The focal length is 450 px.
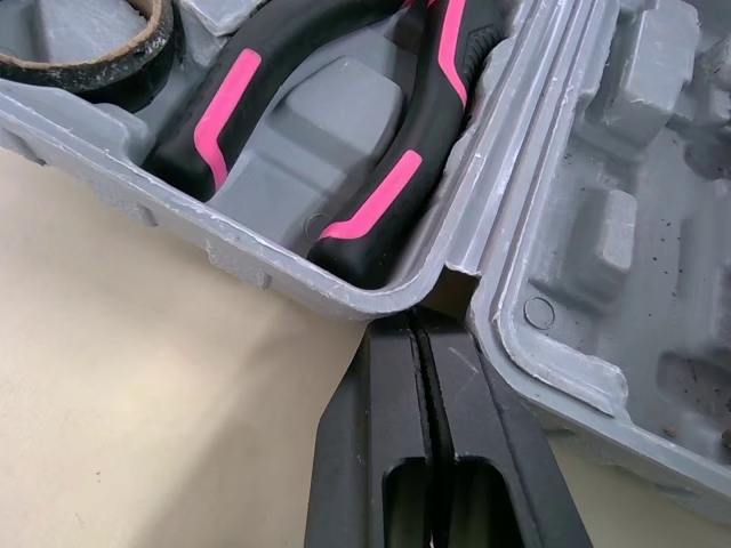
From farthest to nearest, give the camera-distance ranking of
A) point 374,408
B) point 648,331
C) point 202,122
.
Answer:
point 648,331, point 202,122, point 374,408

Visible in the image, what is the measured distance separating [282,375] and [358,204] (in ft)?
0.133

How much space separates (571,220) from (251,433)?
95 mm

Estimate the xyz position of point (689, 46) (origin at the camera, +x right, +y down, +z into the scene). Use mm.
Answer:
(100, -70, 138)

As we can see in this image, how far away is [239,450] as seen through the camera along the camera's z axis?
0.092 meters

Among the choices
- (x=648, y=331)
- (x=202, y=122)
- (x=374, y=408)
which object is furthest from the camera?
(x=648, y=331)

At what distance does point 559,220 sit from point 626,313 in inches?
1.12

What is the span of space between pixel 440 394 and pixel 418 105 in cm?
6.7

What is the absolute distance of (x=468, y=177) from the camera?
0.091 metres

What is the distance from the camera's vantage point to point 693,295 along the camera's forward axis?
0.116m

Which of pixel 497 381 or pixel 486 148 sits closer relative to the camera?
pixel 497 381

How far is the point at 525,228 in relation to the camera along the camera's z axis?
0.291ft

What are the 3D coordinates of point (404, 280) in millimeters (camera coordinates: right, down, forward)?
(7, 1, 80)

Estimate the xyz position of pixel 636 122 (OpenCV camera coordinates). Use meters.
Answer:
(0.078, -0.043, 0.129)

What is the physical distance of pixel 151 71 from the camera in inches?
3.76

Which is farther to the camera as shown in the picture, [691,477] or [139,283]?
[139,283]

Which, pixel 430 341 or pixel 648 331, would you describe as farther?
pixel 648 331

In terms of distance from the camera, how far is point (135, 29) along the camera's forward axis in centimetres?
9.8

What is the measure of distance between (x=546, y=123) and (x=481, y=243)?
1.53 inches

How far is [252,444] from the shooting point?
0.092m

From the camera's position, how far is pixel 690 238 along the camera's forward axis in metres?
0.126

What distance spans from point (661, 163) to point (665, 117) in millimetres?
17

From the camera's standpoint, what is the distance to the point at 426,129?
0.098 m
